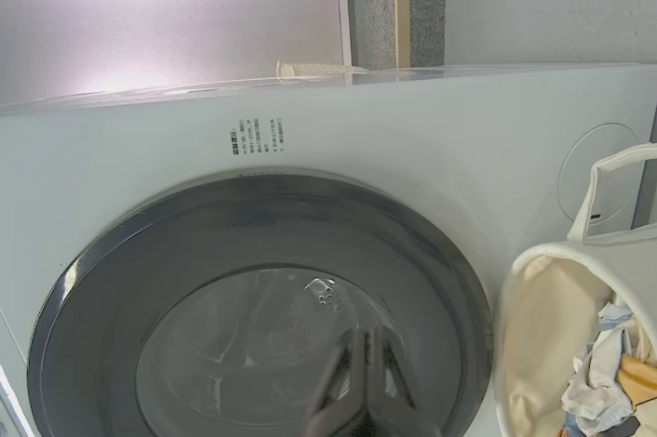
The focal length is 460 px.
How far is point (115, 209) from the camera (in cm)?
39.9
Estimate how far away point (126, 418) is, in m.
0.47
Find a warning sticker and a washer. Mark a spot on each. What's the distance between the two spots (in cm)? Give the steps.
Warning sticker: at (257, 135), depth: about 41.1 cm
Washer: at (116, 254), depth: about 37.8 cm
Difference in the image plane: about 15.3 cm
Depth difference = 41.1 - 37.8 = 3.3 cm
Distance = sqrt(difference in the image plane^2 + depth difference^2) = sqrt(15.3^2 + 3.3^2) = 15.7 cm
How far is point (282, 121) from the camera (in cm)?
41.2
